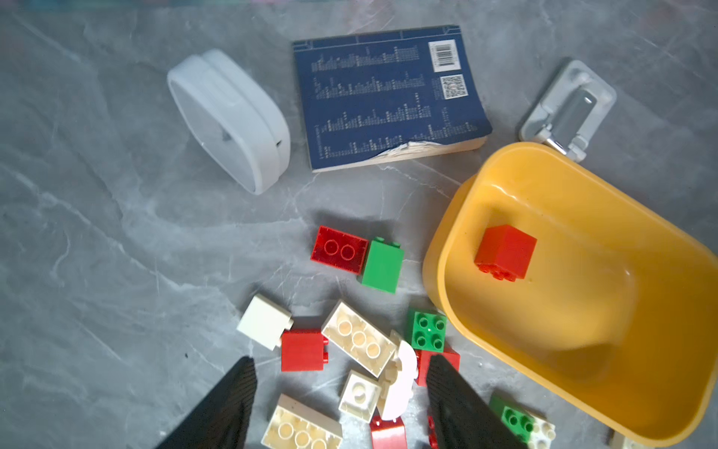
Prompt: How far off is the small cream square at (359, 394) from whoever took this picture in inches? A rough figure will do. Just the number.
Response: 9

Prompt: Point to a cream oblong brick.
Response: (357, 338)

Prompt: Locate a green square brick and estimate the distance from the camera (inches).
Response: (427, 330), 9 inches

